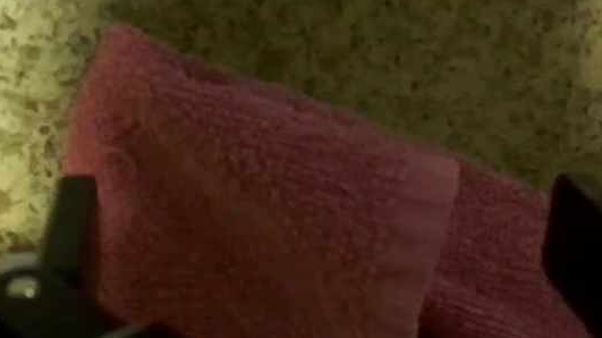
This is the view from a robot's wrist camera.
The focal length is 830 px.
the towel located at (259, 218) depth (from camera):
7.7 in.
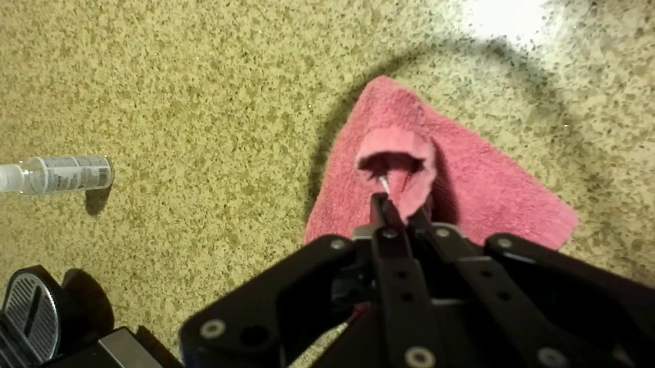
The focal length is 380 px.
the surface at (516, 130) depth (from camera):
8.8 in.
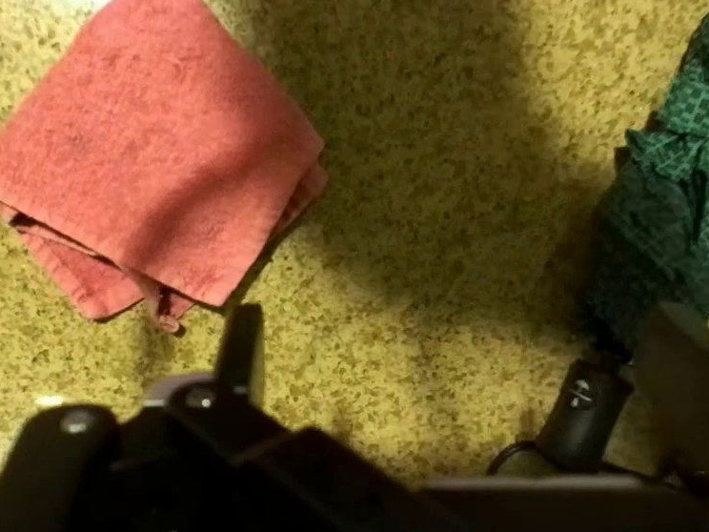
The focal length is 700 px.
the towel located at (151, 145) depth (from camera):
13.4 in.
